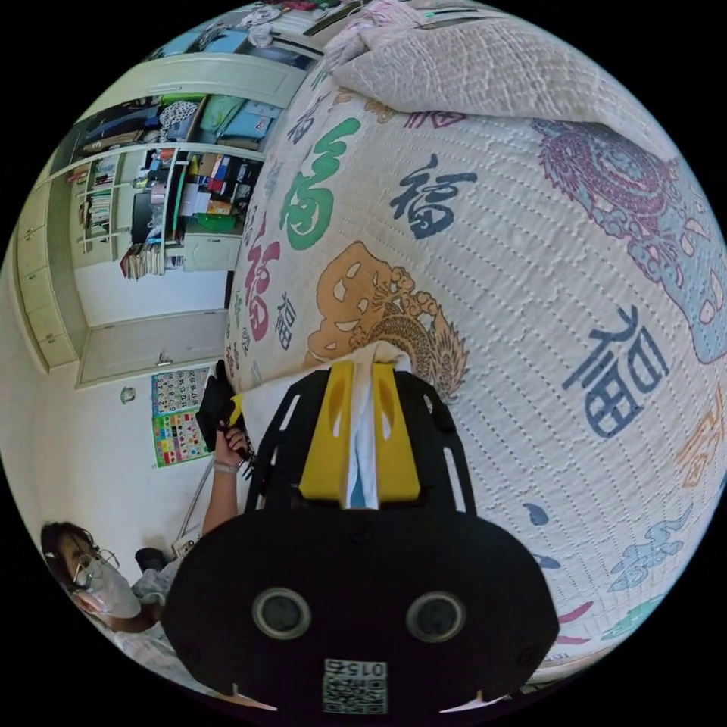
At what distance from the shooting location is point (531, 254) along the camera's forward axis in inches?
3.48

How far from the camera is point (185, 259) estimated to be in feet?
4.999

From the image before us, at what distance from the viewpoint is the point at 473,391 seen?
0.128 m

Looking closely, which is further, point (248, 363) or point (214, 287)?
point (214, 287)

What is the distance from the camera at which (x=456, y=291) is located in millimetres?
127

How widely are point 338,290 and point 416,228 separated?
10.5 centimetres

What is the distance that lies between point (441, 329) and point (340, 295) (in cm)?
11.8

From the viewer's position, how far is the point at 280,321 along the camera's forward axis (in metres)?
0.324

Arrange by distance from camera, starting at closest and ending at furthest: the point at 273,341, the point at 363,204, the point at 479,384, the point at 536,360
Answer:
the point at 536,360
the point at 479,384
the point at 363,204
the point at 273,341

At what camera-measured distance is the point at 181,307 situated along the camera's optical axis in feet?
7.775

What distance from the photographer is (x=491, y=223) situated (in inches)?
3.94

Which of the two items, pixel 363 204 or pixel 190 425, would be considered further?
pixel 190 425

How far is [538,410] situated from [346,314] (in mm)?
183

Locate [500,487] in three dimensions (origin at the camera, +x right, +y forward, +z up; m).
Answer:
(0.095, 0.116, -0.083)

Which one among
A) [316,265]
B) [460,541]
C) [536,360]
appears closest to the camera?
[460,541]

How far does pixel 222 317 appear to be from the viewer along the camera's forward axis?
2827 mm

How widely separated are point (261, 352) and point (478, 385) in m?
0.410

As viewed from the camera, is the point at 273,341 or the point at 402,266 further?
the point at 273,341

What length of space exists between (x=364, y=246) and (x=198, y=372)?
2.752 meters

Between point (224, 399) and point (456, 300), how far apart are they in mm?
865

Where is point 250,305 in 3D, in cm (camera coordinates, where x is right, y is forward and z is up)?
(-26.5, 44.3, 14.4)

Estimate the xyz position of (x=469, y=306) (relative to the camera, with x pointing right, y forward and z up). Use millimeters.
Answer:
(67, 123, 39)

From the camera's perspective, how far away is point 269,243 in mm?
330
